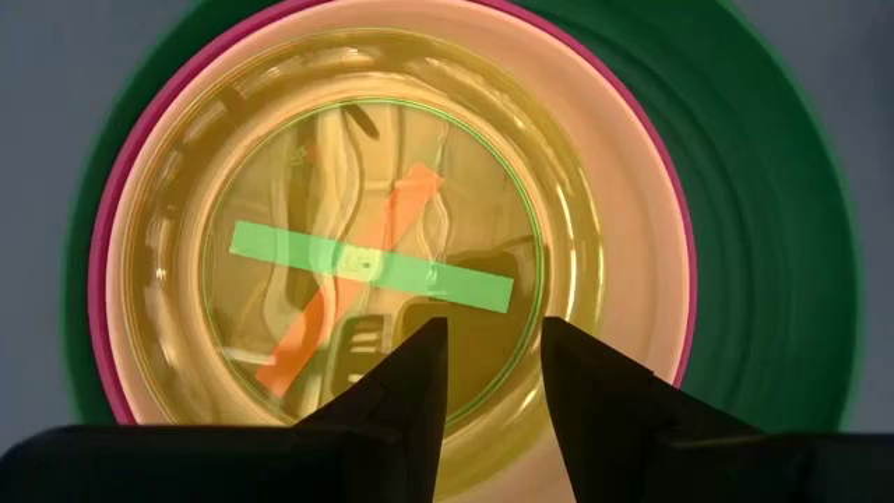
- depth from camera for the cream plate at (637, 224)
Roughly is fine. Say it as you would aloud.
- fifteen centimetres
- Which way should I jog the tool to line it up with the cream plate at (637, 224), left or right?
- right
